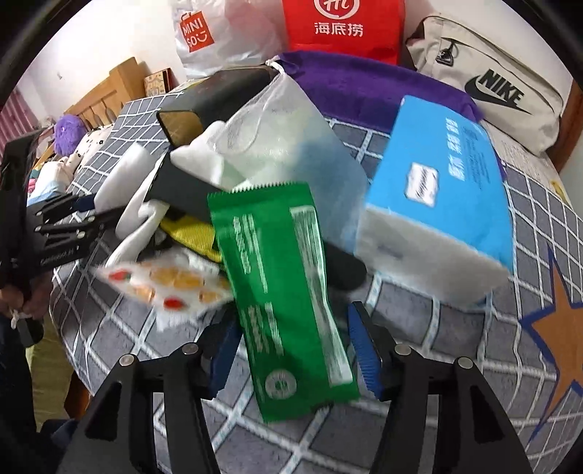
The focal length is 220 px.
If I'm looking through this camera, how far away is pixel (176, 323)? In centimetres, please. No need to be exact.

Approximately 13 cm.

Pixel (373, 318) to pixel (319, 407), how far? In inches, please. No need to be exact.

My estimate is 2 in.

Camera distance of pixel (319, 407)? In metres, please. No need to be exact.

That's 0.10 m.

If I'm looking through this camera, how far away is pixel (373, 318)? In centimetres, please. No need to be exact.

About 12 cm.

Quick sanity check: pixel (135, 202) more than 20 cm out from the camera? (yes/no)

No

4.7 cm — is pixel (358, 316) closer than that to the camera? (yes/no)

No

